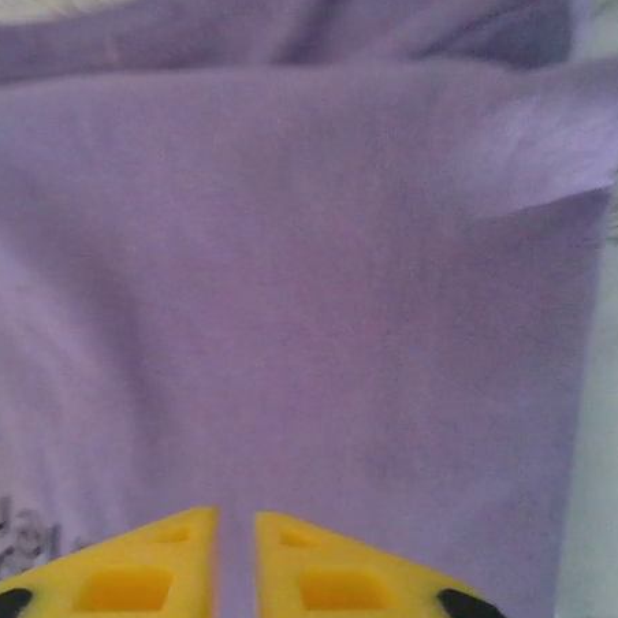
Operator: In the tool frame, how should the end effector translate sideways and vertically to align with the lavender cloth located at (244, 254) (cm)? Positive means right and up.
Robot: [0.1, 2.8]
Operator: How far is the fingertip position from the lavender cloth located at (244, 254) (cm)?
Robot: 8.0
